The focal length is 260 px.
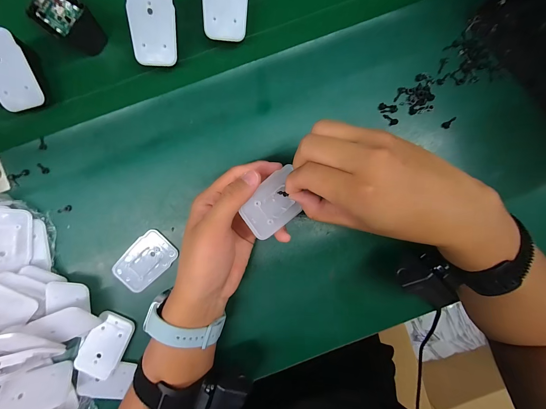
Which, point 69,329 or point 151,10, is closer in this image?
point 151,10

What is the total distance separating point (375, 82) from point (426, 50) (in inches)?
2.69

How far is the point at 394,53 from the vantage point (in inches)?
11.39

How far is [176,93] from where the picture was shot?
278 mm

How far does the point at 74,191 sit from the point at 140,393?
21.7 centimetres

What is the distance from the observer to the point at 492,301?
0.856 feet

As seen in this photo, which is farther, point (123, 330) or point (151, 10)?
point (123, 330)

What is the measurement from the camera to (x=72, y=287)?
0.29 m

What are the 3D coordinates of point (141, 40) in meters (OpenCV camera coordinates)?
(-0.133, -0.165, 0.257)

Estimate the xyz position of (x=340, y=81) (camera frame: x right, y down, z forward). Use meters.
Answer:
(0.075, -0.138, 0.286)

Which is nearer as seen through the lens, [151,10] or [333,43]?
[151,10]

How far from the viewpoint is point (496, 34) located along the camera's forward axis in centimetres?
28.8

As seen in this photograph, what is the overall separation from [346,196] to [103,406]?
0.36 m

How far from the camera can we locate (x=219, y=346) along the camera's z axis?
0.973 feet

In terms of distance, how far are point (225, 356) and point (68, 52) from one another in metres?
0.38

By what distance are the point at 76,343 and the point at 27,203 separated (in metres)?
0.17

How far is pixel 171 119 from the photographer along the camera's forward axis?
0.918 feet

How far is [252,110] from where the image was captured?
28.3 centimetres

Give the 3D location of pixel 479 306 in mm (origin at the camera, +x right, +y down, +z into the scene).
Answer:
(224, 111, 277)

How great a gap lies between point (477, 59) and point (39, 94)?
476mm

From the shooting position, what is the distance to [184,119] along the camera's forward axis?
0.919ft
